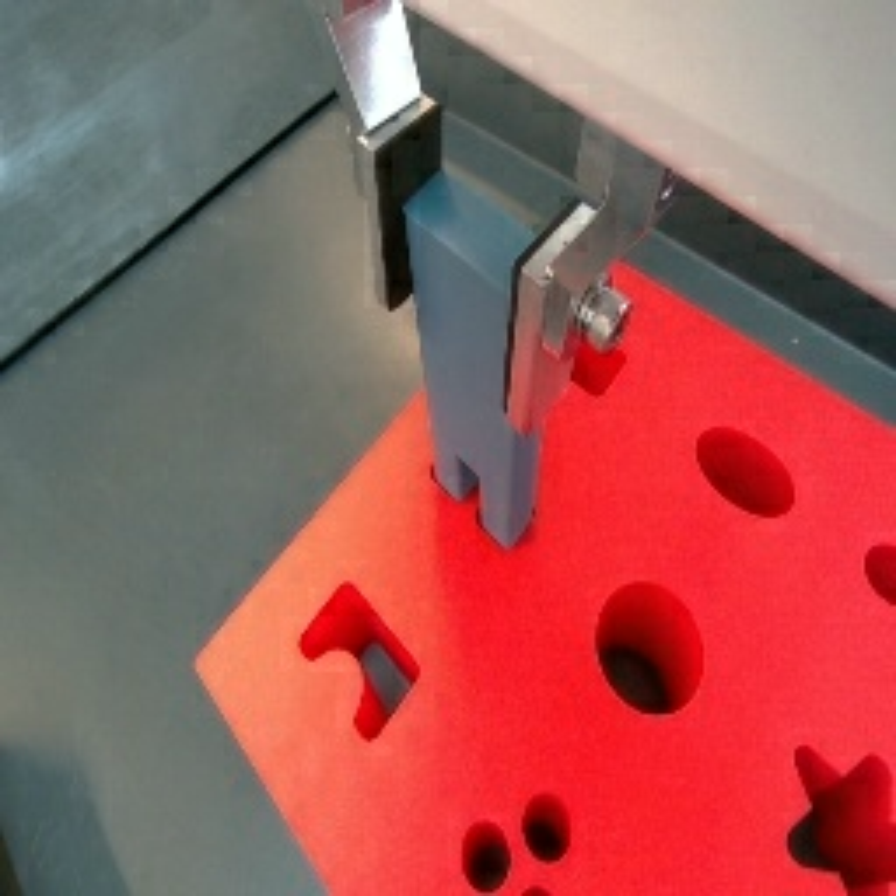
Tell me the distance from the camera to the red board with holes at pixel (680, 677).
The red board with holes at pixel (680, 677) lies at roughly 203 millimeters from the camera.
